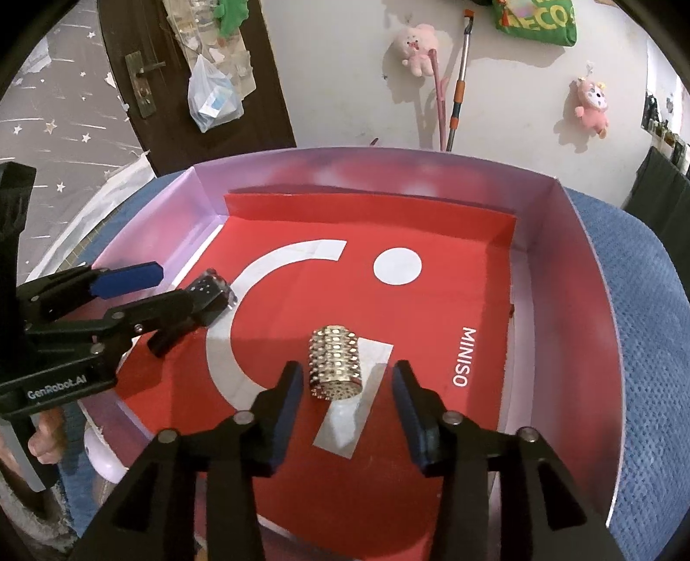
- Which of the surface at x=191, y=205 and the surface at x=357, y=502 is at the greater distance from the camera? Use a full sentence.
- Comparing the surface at x=357, y=502 and the surface at x=191, y=205, the more distant object is the surface at x=191, y=205.
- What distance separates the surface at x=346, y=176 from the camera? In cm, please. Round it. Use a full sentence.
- Along the camera's viewing axis, the surface at x=346, y=176 is 19 cm out.
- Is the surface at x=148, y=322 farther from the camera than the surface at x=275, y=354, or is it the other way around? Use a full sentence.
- In terms of distance to the camera, between the surface at x=148, y=322 and the surface at x=275, y=354 the larger belongs to the surface at x=275, y=354.
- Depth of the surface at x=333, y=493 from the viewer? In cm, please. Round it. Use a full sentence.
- The surface at x=333, y=493 sits 9 cm from the camera.
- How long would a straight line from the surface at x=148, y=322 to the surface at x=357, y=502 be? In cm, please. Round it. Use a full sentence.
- A straight line from the surface at x=148, y=322 to the surface at x=357, y=502 would be 13 cm long.
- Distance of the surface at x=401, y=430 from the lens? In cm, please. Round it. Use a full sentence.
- Seen from the camera, the surface at x=401, y=430 lies at a depth of 11 cm.
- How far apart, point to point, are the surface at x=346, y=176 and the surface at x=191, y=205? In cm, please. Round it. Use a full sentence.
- A string stretched from the surface at x=346, y=176 to the surface at x=191, y=205 would measure 17 cm.
